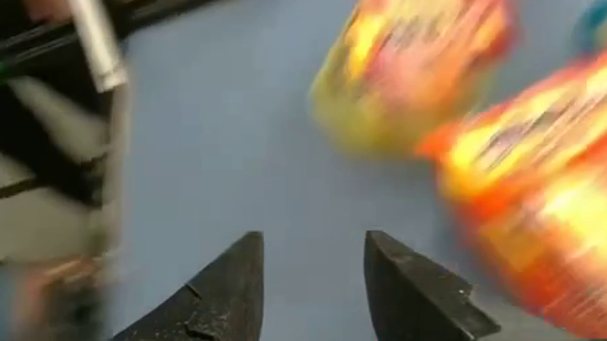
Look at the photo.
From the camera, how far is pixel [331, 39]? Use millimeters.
Its depth is about 500 millimetres.
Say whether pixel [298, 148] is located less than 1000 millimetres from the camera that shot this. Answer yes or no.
yes
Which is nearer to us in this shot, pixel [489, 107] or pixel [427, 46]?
Pretty sure it's pixel [427, 46].
